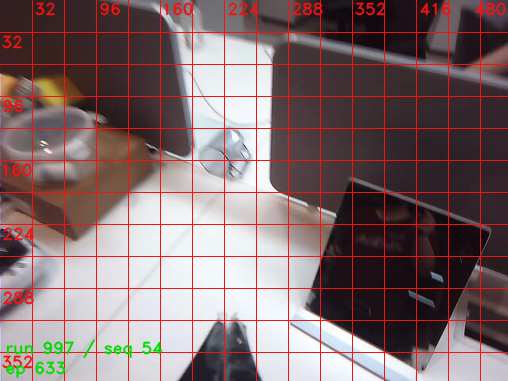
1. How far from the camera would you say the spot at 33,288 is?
Roughly 0.626 m.
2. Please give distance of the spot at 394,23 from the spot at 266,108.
It comes to 1.441 m.
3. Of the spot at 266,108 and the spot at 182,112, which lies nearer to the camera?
The spot at 182,112.
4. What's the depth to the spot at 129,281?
Its depth is about 0.638 m.
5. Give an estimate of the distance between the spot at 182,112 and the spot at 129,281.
Around 0.343 m.
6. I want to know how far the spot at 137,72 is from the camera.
I'd say 0.712 m.
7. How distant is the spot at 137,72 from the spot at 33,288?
About 0.435 m apart.
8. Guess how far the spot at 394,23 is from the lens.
The camera is 2.065 m from the spot at 394,23.
